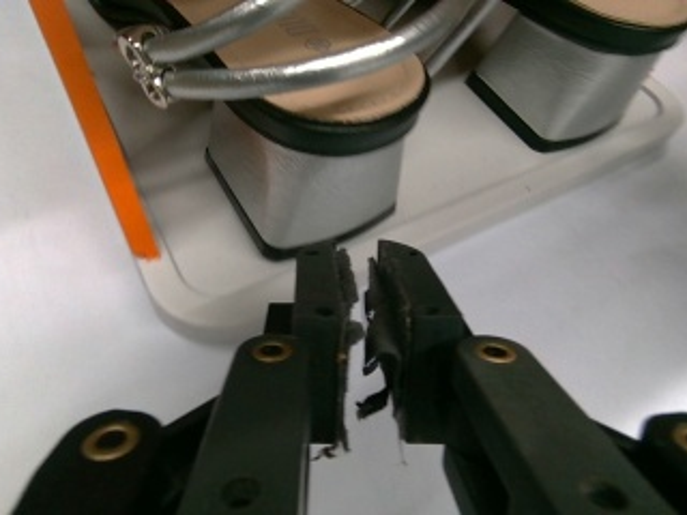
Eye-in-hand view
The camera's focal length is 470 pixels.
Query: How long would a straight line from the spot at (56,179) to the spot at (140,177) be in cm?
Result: 3.3
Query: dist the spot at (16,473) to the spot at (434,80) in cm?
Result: 20.1
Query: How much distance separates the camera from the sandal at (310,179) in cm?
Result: 12.0
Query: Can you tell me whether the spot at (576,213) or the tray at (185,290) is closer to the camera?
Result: tray at (185,290)
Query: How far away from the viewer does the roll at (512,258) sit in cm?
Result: not in frame
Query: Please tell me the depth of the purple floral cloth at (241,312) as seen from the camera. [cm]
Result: not in this picture
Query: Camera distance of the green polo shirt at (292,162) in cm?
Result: not visible
